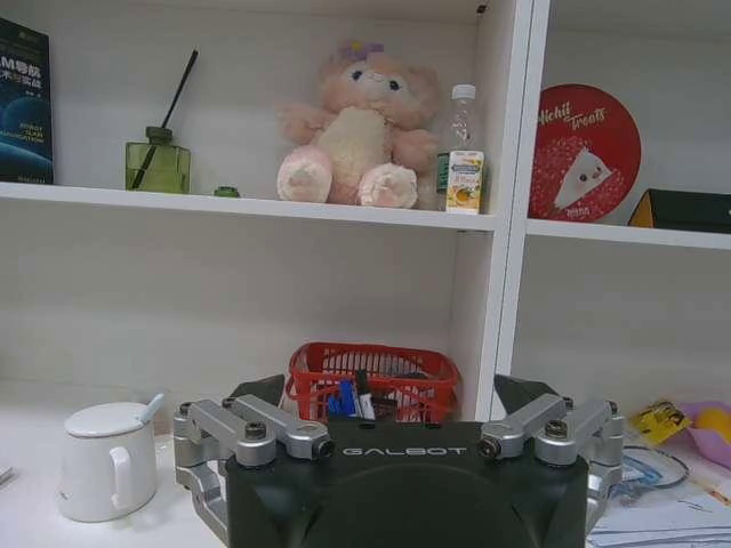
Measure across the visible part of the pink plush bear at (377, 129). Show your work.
Physical span: about 21.5 cm
Edge pixels: (284, 124), (430, 132)
Span in pixels = sqrt((430 - 284)^2 + (132 - 124)^2) = 146 px
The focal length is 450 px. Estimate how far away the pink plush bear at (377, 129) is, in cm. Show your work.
Distance = focal length * physical span / span in pixels = 450 * 21.5 / 146 = 66.3 cm
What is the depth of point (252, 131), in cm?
75.9
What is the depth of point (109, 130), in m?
0.760
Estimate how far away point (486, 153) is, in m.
0.598
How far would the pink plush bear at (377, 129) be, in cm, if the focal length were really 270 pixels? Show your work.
Distance = focal length * physical span / span in pixels = 270 * 21.5 / 146 = 39.8 cm
